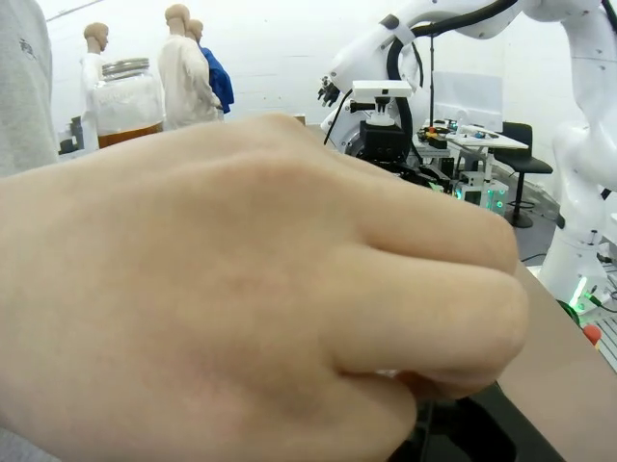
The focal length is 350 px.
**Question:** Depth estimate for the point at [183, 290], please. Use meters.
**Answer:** around 0.07m

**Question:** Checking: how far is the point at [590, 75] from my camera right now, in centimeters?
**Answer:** around 42cm

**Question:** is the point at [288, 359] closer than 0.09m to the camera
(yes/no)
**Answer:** yes

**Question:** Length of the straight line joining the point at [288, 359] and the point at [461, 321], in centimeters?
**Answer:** around 4cm

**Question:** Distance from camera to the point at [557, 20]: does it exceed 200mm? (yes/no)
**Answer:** yes

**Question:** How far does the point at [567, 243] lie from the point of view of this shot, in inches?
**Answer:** around 24in

